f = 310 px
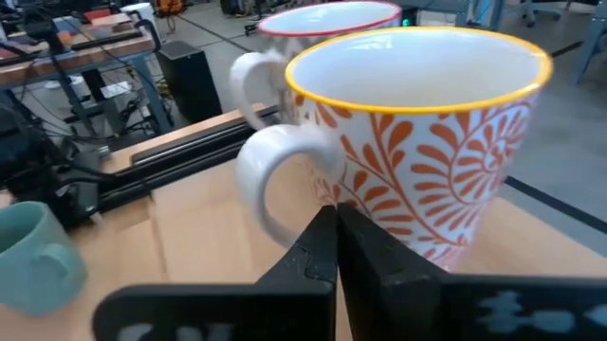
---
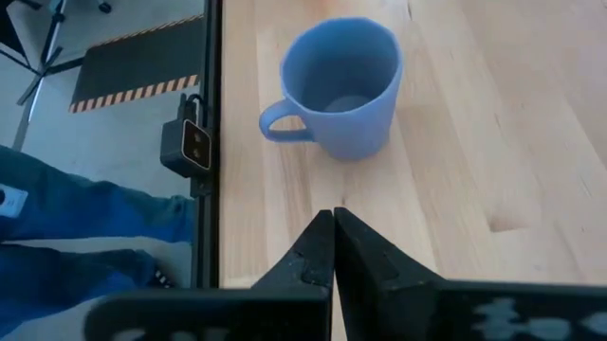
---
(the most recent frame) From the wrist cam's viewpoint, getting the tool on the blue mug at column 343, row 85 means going up.
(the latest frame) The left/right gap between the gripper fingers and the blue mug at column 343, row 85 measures 3 centimeters to the right.
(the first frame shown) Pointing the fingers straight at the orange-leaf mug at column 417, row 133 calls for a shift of 3 centimeters to the right and 3 centimeters up.
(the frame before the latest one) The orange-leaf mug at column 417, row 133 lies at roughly 10 centimeters from the camera.
